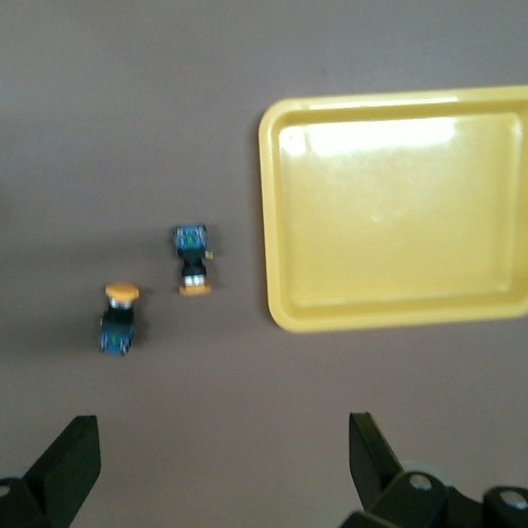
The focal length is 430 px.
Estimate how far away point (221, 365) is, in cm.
54.4
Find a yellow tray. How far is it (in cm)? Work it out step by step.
Location: (407, 200)
Edge pixels: (406, 93), (420, 323)
Size in the image = √((420 - 406)² + (323 - 93)²) = 230 px
True size ≈ 26.6 cm
Depth = focal length × true size / size in the image = 430 × 26.6 / 230 = 49.7 cm
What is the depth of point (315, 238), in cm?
51.3
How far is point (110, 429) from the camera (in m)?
0.558
